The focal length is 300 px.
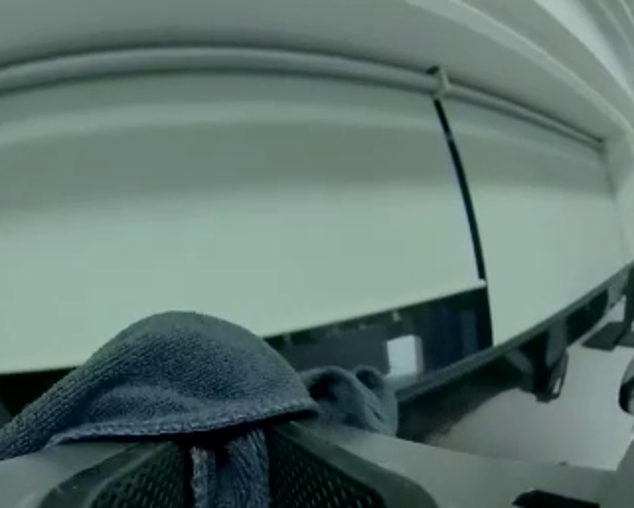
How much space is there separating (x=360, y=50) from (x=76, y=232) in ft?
2.57

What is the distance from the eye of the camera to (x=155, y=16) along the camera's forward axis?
1.424 ft

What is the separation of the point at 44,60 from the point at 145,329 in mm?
682

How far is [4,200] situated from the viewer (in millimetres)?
340

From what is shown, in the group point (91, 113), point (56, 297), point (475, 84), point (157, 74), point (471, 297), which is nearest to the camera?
point (56, 297)

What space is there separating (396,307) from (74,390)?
66.1cm

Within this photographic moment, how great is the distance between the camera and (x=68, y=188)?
40.1 cm

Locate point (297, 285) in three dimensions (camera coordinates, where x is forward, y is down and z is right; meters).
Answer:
(0.573, 0.060, -0.036)

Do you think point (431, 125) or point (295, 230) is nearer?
point (295, 230)

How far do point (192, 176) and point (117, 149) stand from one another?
0.15 meters

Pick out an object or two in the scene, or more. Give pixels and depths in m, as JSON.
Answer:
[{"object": "dark blue cloth", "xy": [178, 368], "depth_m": 0.085}]

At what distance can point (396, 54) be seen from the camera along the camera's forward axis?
0.75 meters

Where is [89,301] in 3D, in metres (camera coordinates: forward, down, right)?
(0.395, 0.079, -0.371)

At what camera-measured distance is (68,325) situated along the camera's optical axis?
37.1 centimetres

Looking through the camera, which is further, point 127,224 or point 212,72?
point 212,72

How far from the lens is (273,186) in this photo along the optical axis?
583 millimetres

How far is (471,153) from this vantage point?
902mm

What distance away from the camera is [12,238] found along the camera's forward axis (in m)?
0.34
